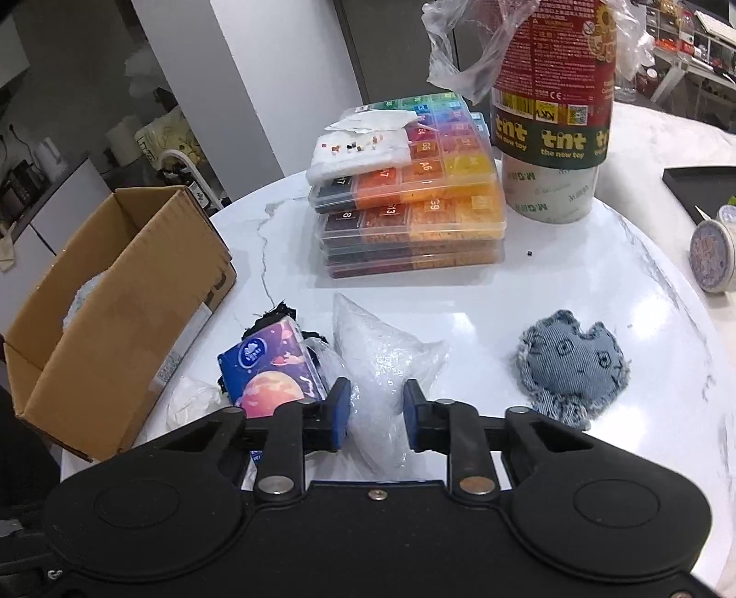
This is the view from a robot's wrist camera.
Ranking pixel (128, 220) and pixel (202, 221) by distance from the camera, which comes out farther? Pixel (128, 220).
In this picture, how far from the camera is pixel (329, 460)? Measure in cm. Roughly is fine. Roughly 16 cm.
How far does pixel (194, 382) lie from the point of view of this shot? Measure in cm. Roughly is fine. Roughly 20 cm.
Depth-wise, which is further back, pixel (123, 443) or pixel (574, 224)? Pixel (574, 224).
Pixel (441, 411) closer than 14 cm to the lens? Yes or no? Yes.
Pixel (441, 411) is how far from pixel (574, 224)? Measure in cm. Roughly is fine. Roughly 22 cm.
